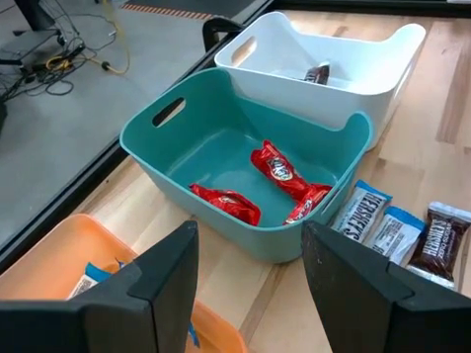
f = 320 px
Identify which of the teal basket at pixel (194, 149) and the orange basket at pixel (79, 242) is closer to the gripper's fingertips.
The orange basket.
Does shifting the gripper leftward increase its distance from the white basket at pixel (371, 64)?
Yes.
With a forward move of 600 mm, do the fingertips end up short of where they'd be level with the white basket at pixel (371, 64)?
No.
